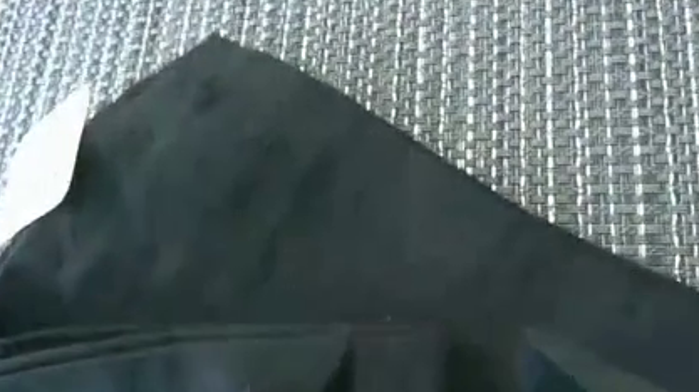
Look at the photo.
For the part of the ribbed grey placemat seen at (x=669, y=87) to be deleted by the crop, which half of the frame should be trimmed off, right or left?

right

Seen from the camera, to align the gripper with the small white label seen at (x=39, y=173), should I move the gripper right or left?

left

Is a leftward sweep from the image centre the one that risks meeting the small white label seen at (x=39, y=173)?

yes

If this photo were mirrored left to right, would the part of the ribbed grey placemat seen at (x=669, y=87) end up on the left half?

yes

